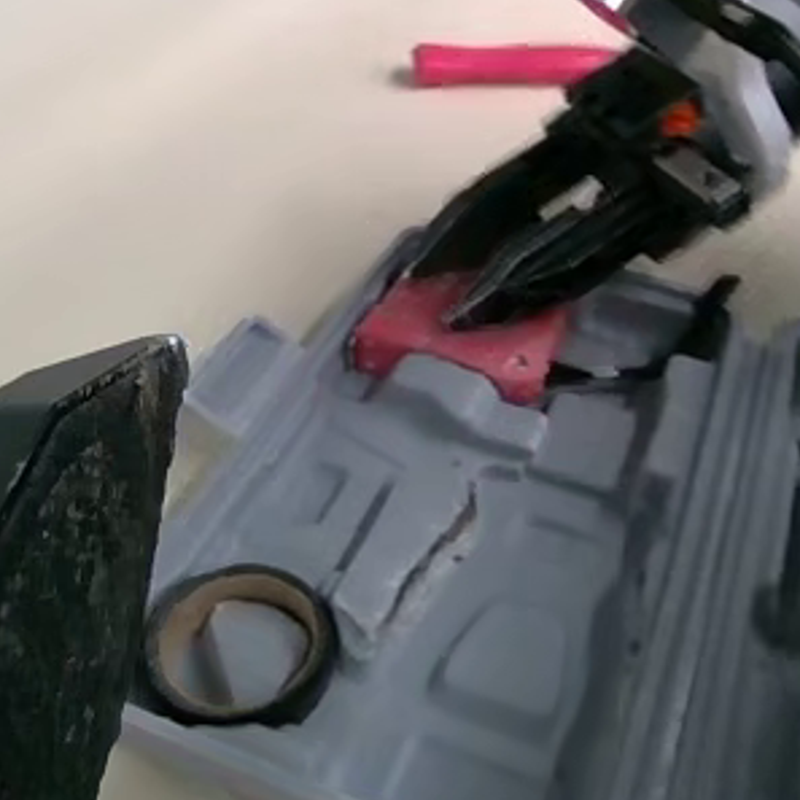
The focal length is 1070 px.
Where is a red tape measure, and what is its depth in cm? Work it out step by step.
Location: (448, 332)
Opposite edges: (364, 316), (558, 352)
Apparent size = √((558 − 364)² + (352 − 316)²) = 197 px
True size ≈ 5.9 cm
Depth = focal length × true size / apparent size = 1070 × 5.9 / 197 = 32.0 cm
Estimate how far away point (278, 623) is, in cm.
24.1
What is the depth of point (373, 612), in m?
0.24
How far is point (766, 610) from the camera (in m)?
0.25
